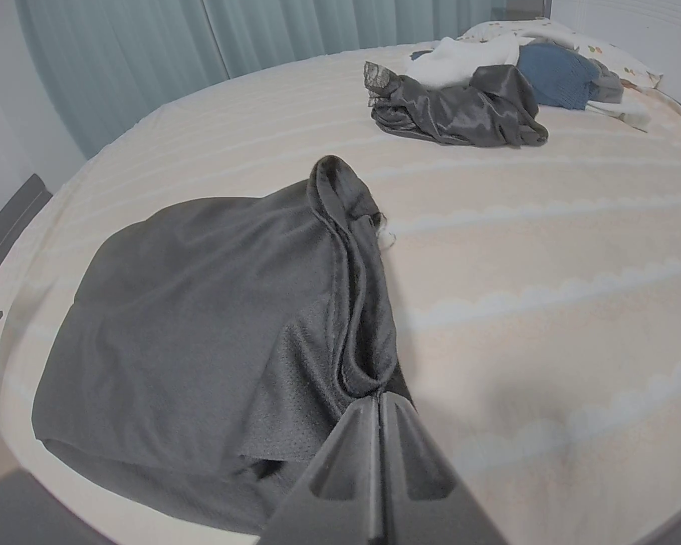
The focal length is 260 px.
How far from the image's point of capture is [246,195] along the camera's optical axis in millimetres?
261

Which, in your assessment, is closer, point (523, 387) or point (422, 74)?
point (523, 387)

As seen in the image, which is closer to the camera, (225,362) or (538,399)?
(538,399)

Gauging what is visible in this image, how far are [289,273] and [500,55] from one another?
371mm

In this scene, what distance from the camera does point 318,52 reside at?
45.34 inches

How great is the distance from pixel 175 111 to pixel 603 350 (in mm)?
1253

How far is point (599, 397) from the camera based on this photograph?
0.277 ft

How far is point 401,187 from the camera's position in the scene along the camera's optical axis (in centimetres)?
21.5

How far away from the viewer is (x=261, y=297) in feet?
0.503

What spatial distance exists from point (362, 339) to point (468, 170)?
7.50 inches

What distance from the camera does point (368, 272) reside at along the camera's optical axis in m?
0.141

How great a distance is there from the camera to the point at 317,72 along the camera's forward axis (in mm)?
645

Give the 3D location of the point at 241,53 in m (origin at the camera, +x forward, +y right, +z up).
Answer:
(1.161, -0.594, 1.218)

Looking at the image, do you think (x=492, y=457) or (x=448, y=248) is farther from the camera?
(x=448, y=248)

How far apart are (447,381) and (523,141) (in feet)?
0.885

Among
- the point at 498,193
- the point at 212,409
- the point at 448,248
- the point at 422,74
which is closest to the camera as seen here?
the point at 212,409

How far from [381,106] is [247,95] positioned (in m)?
0.528

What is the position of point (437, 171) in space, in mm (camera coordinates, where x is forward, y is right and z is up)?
(220, 89, 94)

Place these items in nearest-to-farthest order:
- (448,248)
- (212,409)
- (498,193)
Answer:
(212,409)
(448,248)
(498,193)

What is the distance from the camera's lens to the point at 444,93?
25.1 centimetres

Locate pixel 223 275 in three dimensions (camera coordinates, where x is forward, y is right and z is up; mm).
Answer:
(167, -78, -2)

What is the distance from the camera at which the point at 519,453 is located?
0.279 feet

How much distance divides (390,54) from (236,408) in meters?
0.989
